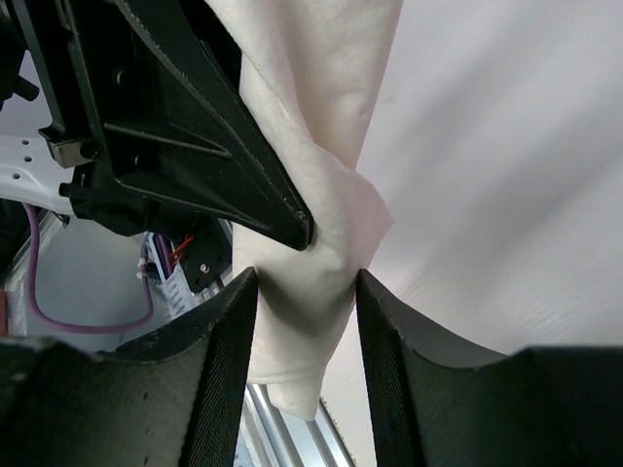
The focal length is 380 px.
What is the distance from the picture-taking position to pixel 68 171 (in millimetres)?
352

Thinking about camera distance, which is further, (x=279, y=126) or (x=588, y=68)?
(x=588, y=68)

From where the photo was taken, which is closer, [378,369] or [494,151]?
[378,369]

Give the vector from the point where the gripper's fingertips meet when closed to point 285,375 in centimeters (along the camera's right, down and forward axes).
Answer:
(-0.8, 4.0, 0.5)

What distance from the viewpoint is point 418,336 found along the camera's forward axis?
0.085 m

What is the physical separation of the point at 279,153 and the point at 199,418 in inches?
2.80

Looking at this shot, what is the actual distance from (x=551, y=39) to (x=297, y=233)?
29.6 cm

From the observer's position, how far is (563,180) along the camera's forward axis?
262mm

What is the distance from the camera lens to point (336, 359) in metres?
0.326

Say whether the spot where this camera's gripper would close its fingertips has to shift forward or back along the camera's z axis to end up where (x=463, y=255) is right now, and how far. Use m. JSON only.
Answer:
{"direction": "forward", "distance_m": 0.138}

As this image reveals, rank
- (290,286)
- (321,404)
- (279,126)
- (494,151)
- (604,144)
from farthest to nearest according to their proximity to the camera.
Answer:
1. (321,404)
2. (494,151)
3. (604,144)
4. (290,286)
5. (279,126)

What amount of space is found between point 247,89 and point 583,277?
9.59 inches

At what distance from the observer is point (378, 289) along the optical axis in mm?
123

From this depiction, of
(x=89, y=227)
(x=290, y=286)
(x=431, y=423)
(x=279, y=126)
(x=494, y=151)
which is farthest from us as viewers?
(x=89, y=227)

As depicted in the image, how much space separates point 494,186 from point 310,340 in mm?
210

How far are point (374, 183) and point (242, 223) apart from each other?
0.237 metres

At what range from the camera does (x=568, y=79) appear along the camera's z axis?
0.276 meters

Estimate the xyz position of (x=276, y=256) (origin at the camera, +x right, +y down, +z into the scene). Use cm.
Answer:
(-1.3, 0.8, 13.4)

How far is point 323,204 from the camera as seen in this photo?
0.110m

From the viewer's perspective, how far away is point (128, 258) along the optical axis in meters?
0.545

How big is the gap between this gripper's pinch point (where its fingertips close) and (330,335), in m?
0.024

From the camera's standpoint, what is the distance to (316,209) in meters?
0.112

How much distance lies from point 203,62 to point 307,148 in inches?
1.66

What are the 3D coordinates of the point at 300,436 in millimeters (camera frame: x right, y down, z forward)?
(-11, 175, 326)

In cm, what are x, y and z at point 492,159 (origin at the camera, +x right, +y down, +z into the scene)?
(13.8, -5.7, 29.3)

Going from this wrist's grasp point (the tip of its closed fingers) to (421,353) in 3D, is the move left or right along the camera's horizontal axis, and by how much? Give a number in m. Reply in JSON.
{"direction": "right", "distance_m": 0.023}

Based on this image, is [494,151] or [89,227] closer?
[494,151]
